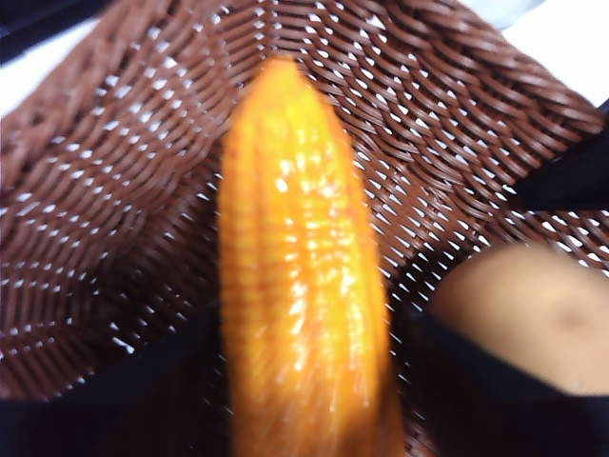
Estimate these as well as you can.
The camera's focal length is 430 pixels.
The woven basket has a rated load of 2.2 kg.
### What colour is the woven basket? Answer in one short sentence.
The woven basket is brown.

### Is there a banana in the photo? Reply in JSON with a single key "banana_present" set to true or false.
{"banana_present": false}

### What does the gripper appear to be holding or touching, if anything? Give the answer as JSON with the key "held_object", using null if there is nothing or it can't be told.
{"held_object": null}

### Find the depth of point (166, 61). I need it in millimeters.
Maybe 173 mm.

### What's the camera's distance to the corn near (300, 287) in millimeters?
Somewhere near 99 mm.

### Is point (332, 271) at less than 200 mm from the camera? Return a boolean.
true

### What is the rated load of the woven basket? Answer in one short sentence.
The woven basket's rated load is 2.2 kg.

